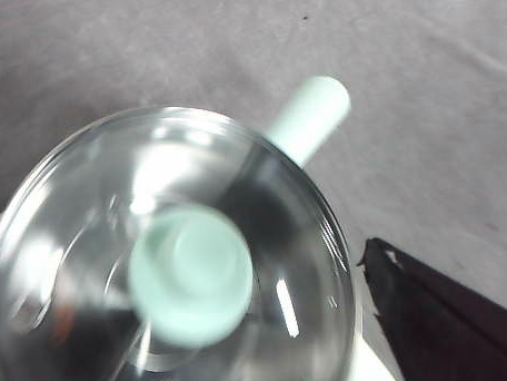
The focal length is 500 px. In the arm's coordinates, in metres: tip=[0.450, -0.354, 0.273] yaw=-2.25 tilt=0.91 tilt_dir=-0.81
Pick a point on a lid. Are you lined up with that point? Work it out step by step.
Lid: at (174, 257)
Where the gripper would land, going straight down: (151, 319)
Offset right in the image ≈ 0.005 m
Offset up in the image ≈ 0.017 m
Image right, in the arm's axes = (cos(yaw), sin(yaw)) = (cos(-2.25), sin(-2.25)) = (-0.628, -0.778)
Image up, in the arm's axes = (-sin(yaw), cos(yaw)) = (0.778, -0.628)
Move = offset right * image right + offset up * image up = 0.005 * (-0.628, -0.778) + 0.017 * (0.778, -0.628) = (0.010, -0.015) m
Goal = tip + move = (0.450, -0.354) + (0.010, -0.015) = (0.460, -0.369) m
Distance to move = sqrt(0.010^2 + (-0.015)^2) = 0.018 m
Lined up (within 0.02 m)? 0.018 < 0.02, so yes
